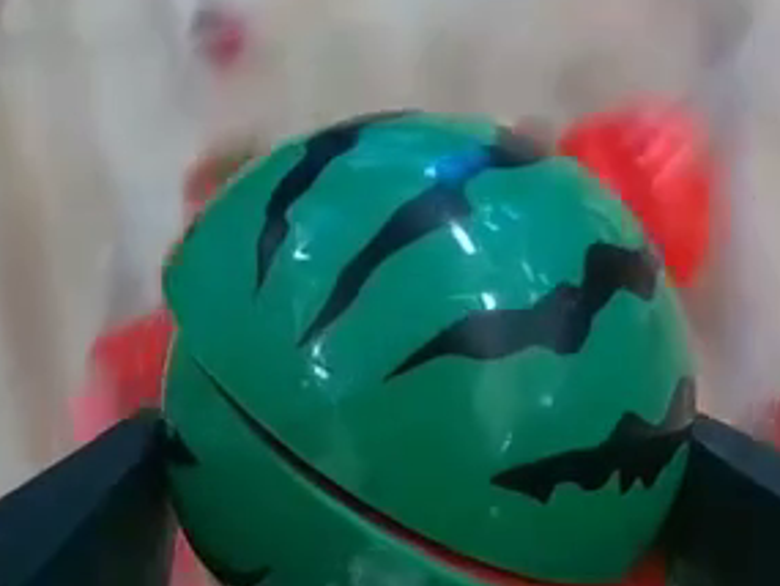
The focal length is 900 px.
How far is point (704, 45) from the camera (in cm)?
28.3
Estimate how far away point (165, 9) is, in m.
0.40
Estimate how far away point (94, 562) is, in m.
0.07
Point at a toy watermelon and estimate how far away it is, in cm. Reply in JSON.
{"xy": [425, 401], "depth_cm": 7.9}
